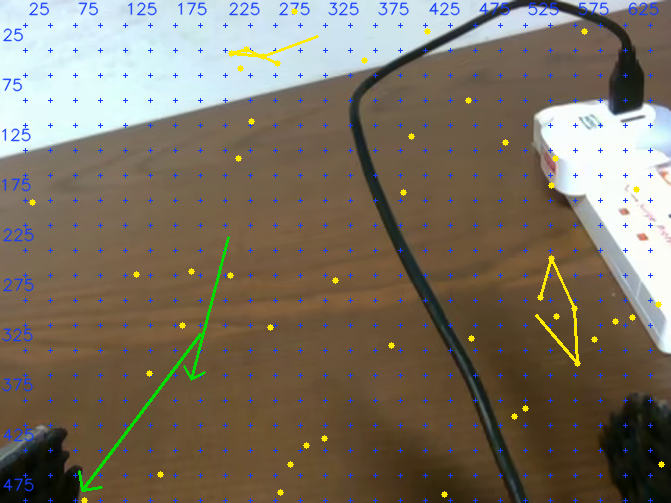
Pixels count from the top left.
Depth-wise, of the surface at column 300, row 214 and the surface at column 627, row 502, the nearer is the surface at column 627, row 502.
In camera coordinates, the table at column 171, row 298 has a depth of 37.5 cm.
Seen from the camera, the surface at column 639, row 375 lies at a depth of 25.4 cm.
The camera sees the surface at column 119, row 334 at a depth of 36.0 cm.
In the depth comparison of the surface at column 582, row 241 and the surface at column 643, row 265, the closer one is the surface at column 643, row 265.
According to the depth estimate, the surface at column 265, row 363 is 31.3 cm from the camera.
